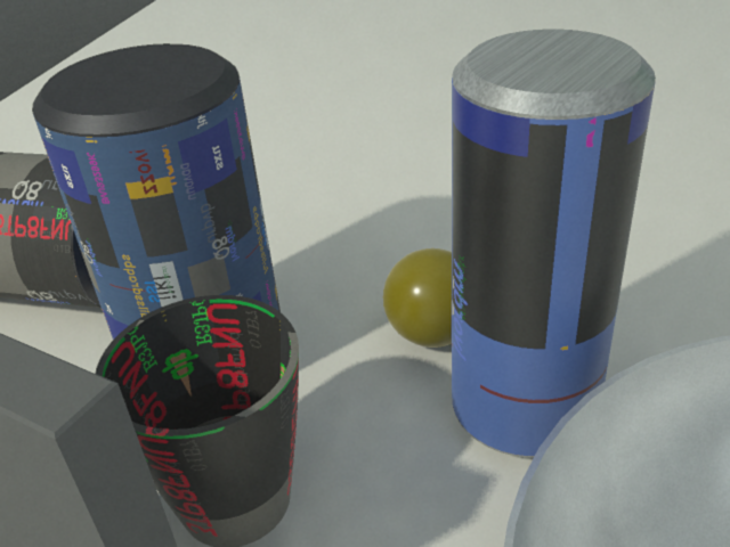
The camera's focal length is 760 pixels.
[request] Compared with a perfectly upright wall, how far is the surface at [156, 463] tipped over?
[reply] roughly 8 deg
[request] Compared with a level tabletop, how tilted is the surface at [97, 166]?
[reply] roughly 90 deg
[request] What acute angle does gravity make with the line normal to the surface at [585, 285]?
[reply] roughly 90 deg
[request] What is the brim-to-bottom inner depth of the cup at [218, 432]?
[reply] roughly 6.2 cm
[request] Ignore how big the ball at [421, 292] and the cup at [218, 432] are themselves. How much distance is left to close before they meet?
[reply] roughly 6.4 cm
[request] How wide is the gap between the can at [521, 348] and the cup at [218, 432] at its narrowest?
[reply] roughly 5.3 cm
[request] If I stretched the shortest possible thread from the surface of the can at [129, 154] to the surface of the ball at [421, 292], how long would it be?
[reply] roughly 4.2 cm
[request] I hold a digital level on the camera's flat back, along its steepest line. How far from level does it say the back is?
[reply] roughly 53 deg
